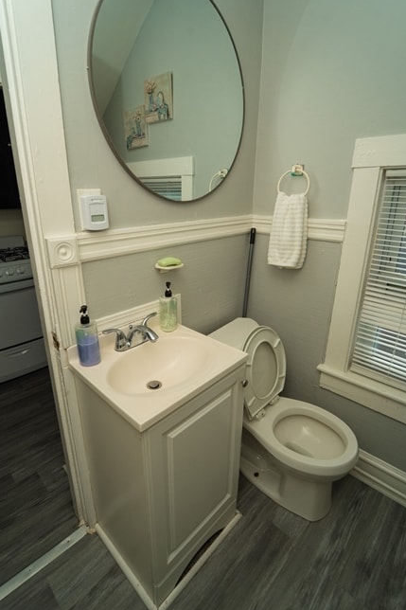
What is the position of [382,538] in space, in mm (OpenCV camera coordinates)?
(781, 1011, 1401)

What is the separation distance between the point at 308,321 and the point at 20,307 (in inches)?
79.8

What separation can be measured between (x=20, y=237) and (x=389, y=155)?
2.74 metres

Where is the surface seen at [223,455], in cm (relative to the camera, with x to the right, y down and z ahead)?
(8, 58, 121)

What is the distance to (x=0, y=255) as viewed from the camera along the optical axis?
88.6 inches

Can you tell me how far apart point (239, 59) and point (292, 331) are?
139 centimetres

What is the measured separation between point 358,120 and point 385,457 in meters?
1.57

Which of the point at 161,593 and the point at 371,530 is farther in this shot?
the point at 371,530

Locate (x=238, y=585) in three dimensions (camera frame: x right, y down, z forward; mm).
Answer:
(132, 1066, 1211)

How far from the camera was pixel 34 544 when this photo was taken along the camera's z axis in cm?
130

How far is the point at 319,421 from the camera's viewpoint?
5.10 ft

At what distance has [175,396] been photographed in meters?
0.89

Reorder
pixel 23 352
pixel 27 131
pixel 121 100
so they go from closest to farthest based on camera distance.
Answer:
pixel 27 131 → pixel 121 100 → pixel 23 352

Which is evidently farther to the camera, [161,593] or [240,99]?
[240,99]

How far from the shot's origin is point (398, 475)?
1.52 meters

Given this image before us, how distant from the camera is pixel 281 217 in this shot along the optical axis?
58.3 inches

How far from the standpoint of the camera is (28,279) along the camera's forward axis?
7.04 feet

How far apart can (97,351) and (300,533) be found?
122 centimetres

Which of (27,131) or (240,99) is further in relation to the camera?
(240,99)

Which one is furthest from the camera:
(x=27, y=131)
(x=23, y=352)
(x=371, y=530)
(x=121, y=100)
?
(x=23, y=352)

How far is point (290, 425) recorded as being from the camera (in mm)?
1583

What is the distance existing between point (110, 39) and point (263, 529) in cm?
203

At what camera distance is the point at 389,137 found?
1155 millimetres
